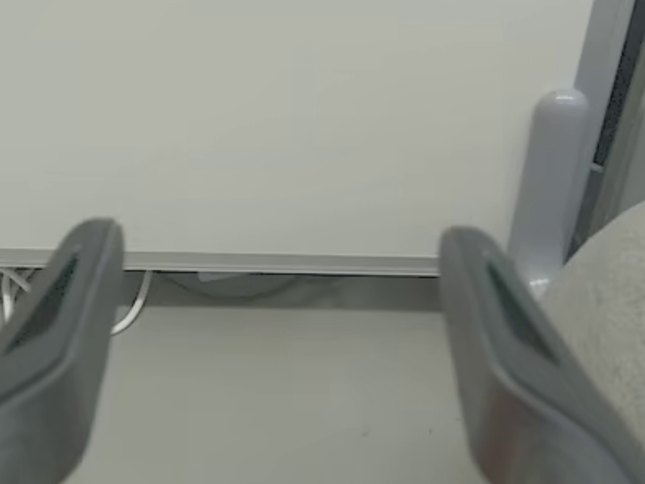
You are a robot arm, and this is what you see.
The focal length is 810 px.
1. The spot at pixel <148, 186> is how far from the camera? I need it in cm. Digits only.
65.5
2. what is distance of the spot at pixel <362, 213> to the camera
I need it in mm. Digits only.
673
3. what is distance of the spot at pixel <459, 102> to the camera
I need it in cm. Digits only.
61.1
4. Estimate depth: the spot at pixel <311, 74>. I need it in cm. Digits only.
59.5
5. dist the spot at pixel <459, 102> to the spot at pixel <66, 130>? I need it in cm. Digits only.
30.5
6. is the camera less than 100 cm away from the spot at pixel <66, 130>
Yes
